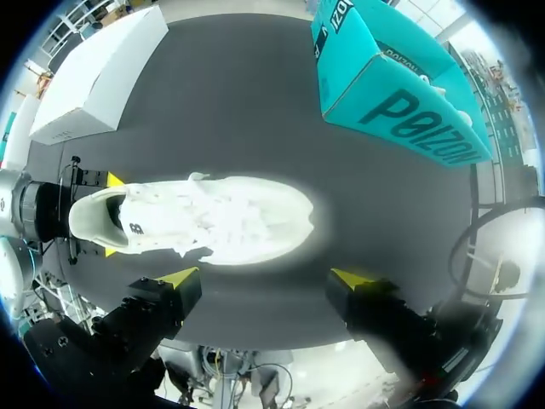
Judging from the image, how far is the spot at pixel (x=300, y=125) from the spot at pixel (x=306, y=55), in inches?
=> Best guess: 6.6 inches.
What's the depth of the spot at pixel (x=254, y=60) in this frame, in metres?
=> Depth: 0.239 metres.
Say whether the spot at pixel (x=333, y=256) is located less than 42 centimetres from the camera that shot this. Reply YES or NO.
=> YES.
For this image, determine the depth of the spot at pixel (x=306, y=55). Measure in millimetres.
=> It's about 247 millimetres away.
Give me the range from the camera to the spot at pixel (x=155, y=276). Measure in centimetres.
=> The camera is 22.4 centimetres from the spot at pixel (x=155, y=276).
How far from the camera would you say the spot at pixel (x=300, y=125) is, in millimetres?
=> Approximately 245 millimetres.
